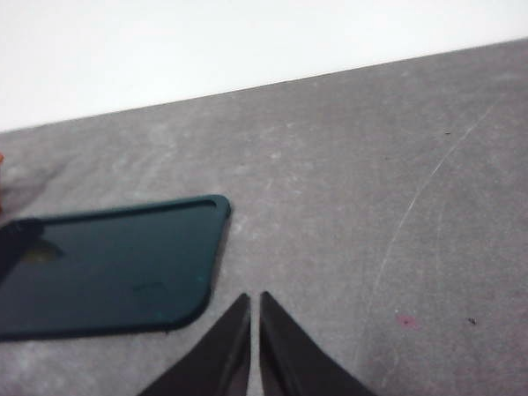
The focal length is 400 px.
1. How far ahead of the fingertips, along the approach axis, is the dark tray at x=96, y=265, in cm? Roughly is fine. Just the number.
21
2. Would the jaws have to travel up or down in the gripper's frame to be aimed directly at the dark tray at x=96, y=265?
down
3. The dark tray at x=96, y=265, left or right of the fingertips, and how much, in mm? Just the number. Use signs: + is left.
+141
